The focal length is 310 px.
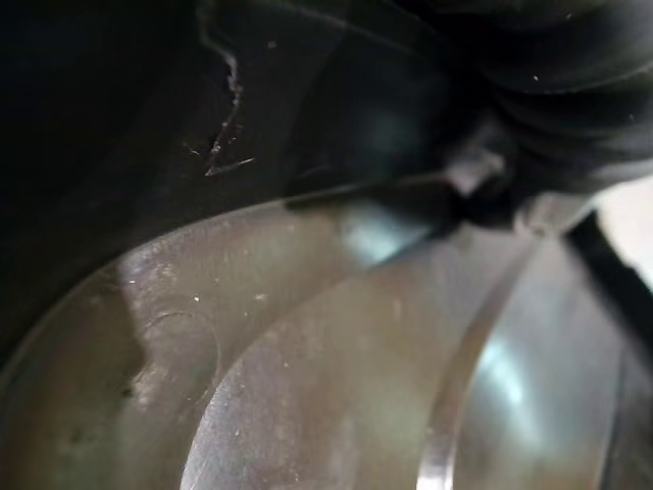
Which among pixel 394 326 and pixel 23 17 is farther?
pixel 394 326

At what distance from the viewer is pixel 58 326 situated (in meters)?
0.06

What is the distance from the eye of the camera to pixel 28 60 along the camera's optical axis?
5.0 cm

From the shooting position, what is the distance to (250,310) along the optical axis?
8.2cm

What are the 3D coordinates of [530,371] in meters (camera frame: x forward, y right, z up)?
(0.123, 0.079, -0.047)

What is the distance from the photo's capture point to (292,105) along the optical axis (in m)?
0.07

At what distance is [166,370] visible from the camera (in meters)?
0.07

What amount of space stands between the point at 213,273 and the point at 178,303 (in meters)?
0.01

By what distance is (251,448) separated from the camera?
0.07m

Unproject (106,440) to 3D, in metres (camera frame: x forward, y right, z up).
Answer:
(0.063, -0.047, -0.039)

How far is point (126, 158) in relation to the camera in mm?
63

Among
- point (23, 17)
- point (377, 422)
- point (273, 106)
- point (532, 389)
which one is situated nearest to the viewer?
point (23, 17)

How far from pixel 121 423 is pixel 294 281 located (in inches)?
1.96

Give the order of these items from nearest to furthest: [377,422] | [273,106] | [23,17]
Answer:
1. [23,17]
2. [273,106]
3. [377,422]

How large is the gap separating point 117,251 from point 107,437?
39 mm

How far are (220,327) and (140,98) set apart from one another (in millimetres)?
53

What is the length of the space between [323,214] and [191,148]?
0.128ft

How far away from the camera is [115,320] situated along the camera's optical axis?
6.7 centimetres

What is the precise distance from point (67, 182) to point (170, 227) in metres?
0.02

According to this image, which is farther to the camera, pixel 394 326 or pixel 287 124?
pixel 394 326

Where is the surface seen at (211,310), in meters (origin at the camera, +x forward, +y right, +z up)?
(0.077, -0.031, -0.014)

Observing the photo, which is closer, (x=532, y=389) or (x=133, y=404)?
(x=133, y=404)

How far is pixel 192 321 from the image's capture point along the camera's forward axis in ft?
0.24
